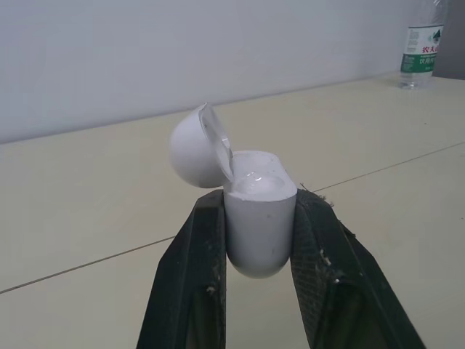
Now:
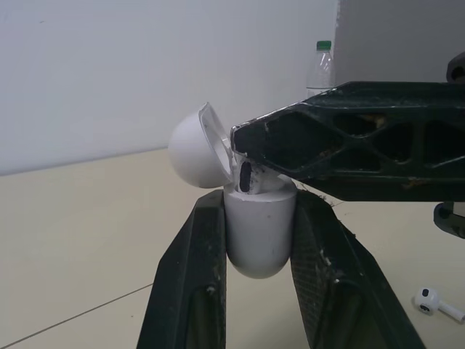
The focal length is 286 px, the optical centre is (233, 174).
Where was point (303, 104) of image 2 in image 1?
moved
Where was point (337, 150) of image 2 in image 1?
moved
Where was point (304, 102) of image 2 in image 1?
moved
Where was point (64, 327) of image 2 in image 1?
hidden
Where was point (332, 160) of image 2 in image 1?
moved
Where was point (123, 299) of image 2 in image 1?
hidden
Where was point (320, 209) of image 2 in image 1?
on the gripper
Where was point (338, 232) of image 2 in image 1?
on the gripper
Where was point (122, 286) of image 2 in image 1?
hidden
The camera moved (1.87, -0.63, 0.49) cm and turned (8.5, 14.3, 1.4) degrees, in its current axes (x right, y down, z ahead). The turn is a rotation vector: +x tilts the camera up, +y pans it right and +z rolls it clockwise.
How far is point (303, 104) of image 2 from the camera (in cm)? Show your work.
Same point in image 1: it moved, so can't triangulate
Depth ~ 6.6 cm
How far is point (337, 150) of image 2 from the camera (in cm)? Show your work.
Same point in image 1: it moved, so can't triangulate
Depth ~ 6.6 cm
